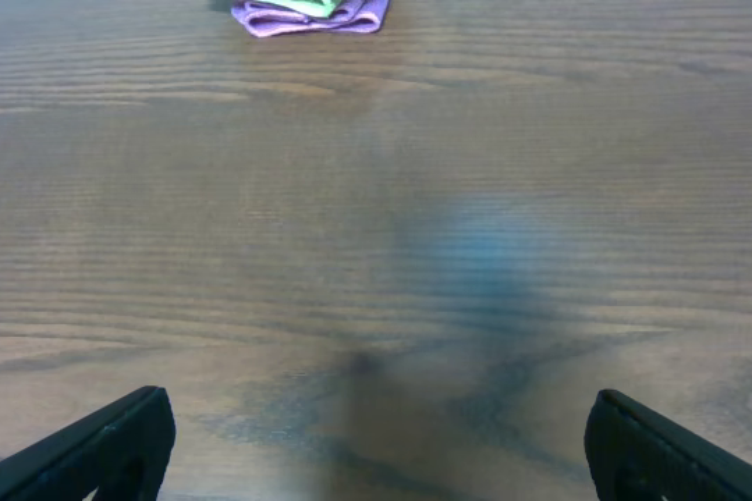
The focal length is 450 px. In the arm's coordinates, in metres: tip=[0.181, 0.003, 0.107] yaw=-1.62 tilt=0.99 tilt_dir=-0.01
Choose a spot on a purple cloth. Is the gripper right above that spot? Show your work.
Purple cloth: pixel (280, 22)
Where the gripper would land: (388, 466)
Gap right in the picture ≈ -0.080 m
Gap up in the picture ≈ 0.303 m
Picture right, in the arm's axes = (cos(yaw), sin(yaw)) = (cos(-1.62), sin(-1.62)) = (-0.049, -0.999)
Picture up, in the arm's axes = (-sin(yaw), cos(yaw)) = (0.999, -0.049)
Move = gap right × picture right + gap up × picture up = -0.080 × (-0.049, -0.999) + 0.303 × (0.999, -0.049) = (0.307, 0.065) m
Goal = tip + move = (0.181, 0.003) + (0.307, 0.065) = (0.488, 0.068) m
Length of the move = √(0.307² + 0.065²) = 0.314 m
Lined up (within 0.02 m)? 0.314 ≥ 0.02, so no
